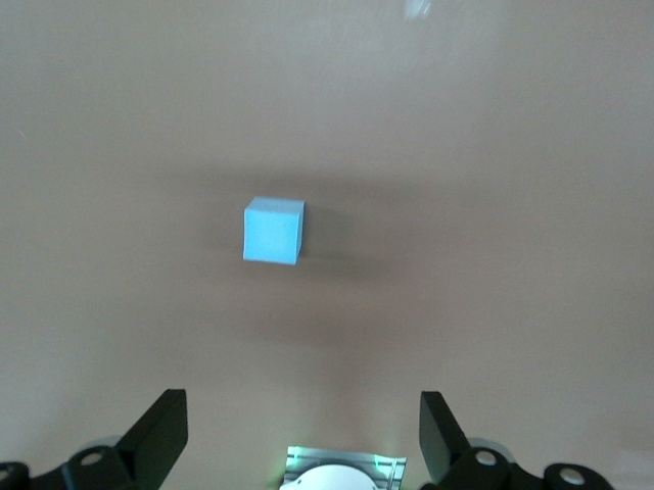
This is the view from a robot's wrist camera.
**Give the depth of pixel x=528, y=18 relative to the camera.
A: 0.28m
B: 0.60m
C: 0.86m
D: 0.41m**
D

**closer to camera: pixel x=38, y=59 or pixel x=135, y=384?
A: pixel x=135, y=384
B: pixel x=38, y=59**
B

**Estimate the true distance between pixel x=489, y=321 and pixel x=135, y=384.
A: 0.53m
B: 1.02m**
A

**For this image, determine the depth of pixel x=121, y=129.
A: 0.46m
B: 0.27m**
A

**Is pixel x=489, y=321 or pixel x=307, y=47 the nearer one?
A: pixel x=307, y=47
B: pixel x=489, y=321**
A

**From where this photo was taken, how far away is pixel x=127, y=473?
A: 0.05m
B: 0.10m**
B

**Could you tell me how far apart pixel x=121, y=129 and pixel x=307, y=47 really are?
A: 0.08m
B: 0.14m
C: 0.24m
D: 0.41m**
C

